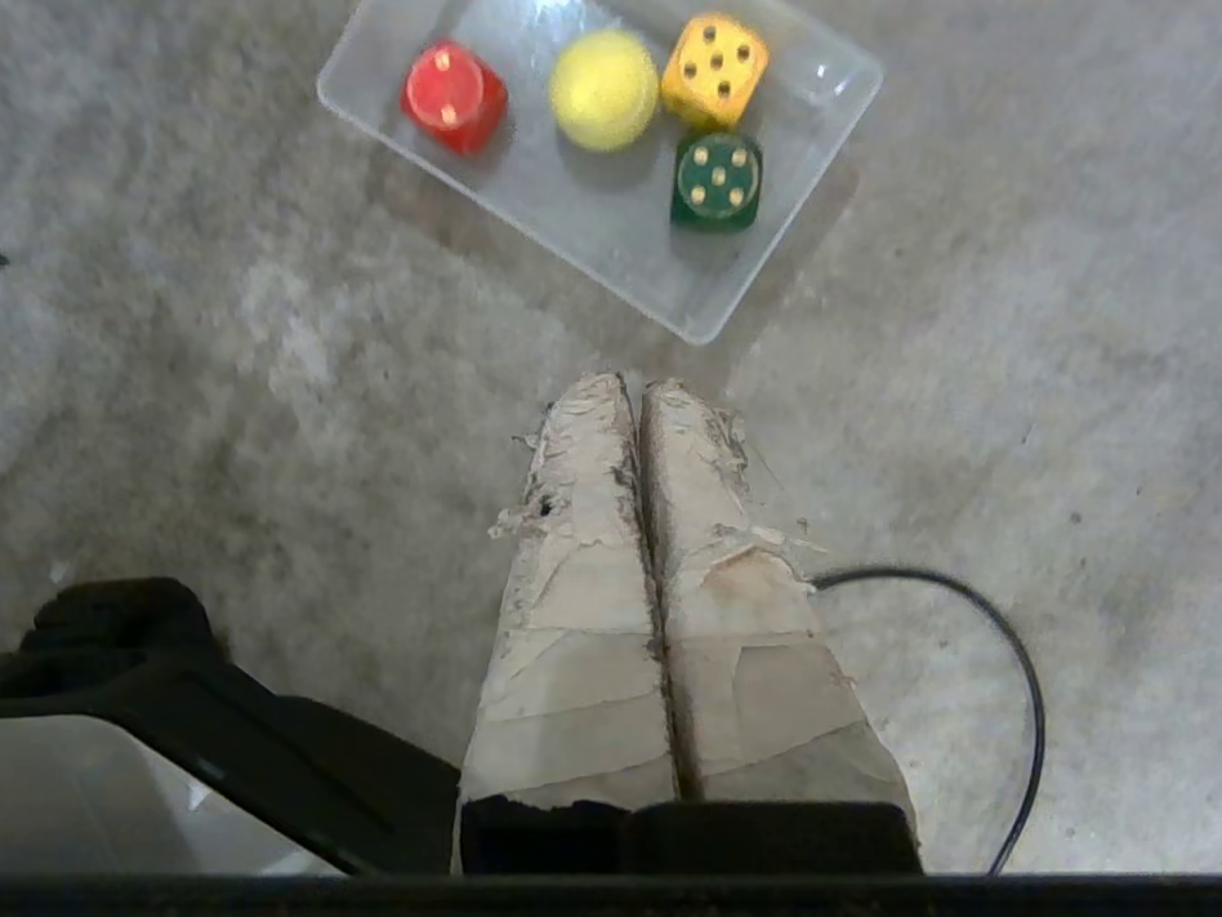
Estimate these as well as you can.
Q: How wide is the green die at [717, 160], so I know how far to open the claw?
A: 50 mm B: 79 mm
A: A: 50 mm
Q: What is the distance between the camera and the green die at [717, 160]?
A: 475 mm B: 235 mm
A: A: 475 mm
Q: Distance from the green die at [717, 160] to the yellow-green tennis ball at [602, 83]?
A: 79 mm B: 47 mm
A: A: 79 mm
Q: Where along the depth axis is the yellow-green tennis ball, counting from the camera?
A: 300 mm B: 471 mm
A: B: 471 mm
